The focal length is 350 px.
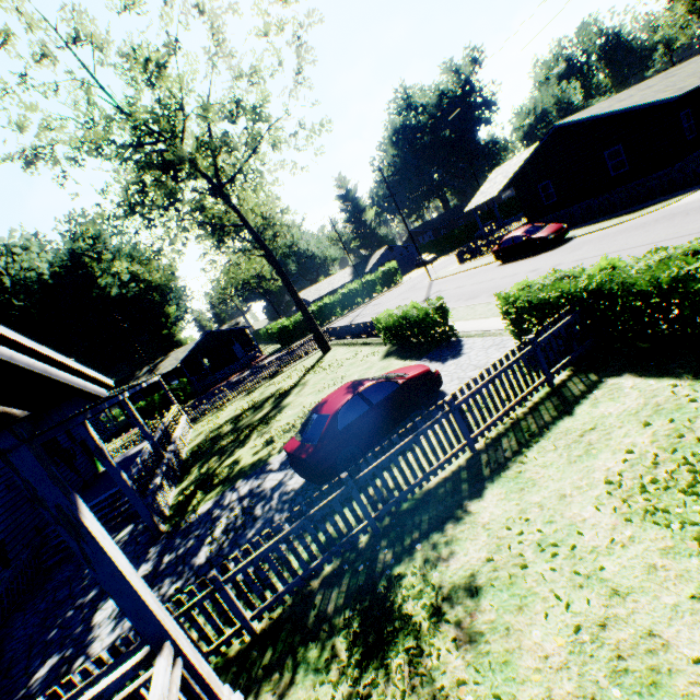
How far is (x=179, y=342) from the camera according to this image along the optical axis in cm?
7025

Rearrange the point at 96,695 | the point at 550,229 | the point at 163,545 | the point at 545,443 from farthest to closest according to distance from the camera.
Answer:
1. the point at 550,229
2. the point at 163,545
3. the point at 545,443
4. the point at 96,695

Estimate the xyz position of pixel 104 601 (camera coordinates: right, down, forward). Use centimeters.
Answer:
(-623, 637, 888)

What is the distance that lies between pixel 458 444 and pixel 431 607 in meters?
3.09

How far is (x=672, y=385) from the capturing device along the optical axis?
607 centimetres

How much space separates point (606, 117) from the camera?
2172cm

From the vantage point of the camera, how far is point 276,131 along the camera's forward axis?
66.5 feet

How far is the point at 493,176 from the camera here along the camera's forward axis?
34188 millimetres

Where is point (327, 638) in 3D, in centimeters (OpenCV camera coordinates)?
(-32, 407, 494)

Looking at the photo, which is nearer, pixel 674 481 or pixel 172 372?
pixel 674 481

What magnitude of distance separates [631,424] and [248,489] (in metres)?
9.74

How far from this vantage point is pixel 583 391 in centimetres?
721

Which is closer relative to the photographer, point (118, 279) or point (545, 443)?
point (545, 443)

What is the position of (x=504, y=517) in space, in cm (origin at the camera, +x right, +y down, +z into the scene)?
(236, 256, 533)

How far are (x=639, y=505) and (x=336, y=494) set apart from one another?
169 inches

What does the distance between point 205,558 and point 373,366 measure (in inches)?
405

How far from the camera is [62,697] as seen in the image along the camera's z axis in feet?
15.6

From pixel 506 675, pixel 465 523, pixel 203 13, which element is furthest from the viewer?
pixel 203 13

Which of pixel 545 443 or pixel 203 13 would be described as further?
pixel 203 13

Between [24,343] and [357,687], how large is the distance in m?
5.00

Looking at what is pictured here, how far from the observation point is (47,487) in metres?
2.98

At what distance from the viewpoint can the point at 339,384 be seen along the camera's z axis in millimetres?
16719

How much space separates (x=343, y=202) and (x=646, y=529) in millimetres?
81399
